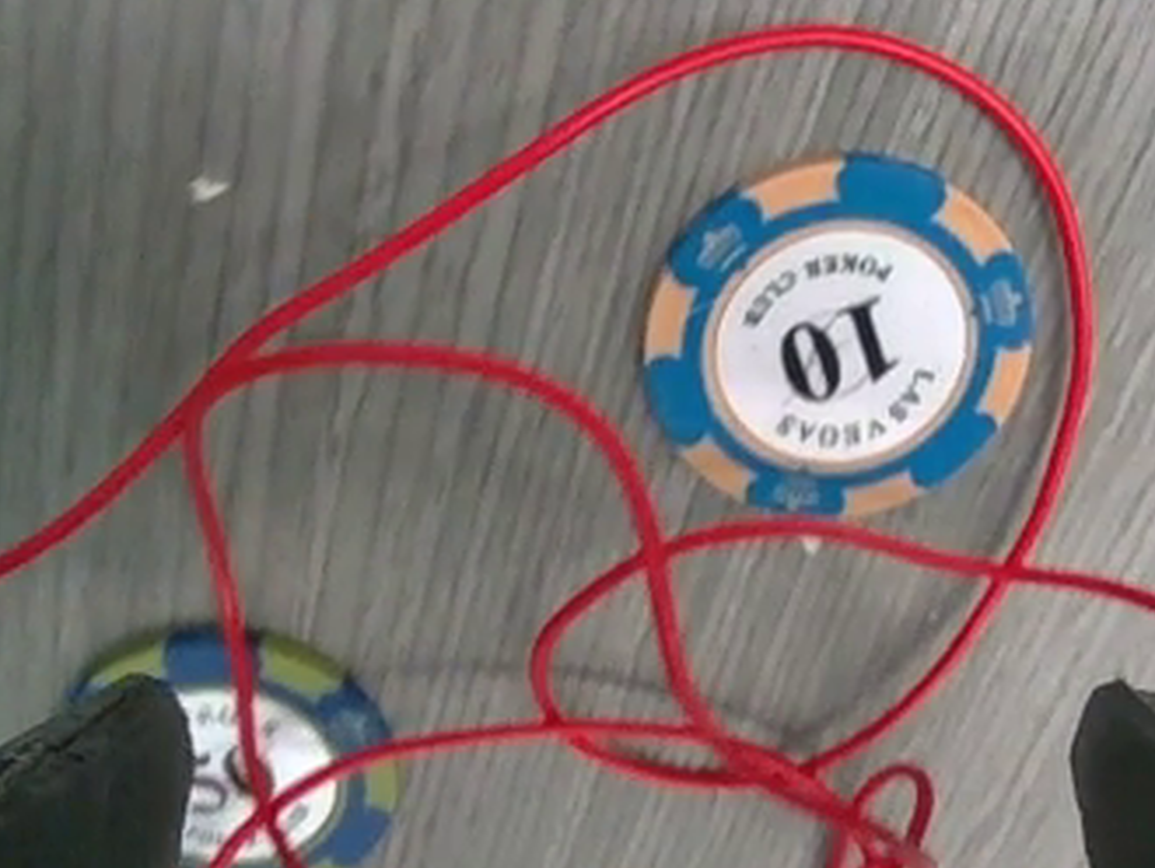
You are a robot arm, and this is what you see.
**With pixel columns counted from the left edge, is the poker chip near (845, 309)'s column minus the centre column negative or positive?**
positive

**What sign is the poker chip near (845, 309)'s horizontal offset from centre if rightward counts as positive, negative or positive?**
positive

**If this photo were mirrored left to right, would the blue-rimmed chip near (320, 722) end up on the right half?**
yes

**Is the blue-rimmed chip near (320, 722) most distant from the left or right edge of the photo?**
right

